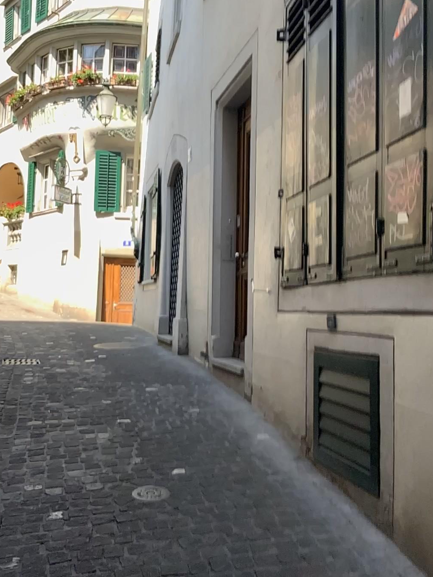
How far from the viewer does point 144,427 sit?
4.71 metres

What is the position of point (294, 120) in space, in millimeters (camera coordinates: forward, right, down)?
(4478, 517, -1114)

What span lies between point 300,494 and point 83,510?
1079mm

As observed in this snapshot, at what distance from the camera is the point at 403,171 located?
2.94m

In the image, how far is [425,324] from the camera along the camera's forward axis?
108 inches

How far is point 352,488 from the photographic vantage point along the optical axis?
3441mm

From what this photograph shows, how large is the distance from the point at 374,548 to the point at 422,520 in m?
0.30

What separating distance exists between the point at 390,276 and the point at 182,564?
150 centimetres

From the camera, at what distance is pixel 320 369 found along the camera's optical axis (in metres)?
3.93

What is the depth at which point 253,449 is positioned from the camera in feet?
14.0

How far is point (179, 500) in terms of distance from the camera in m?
3.45

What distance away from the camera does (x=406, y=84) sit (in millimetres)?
2909

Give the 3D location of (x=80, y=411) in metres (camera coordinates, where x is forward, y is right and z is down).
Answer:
(5.06, -0.99, 0.89)

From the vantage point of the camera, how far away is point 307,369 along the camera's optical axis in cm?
408

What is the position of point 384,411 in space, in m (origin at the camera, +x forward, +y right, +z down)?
(3.11, 0.76, 0.55)
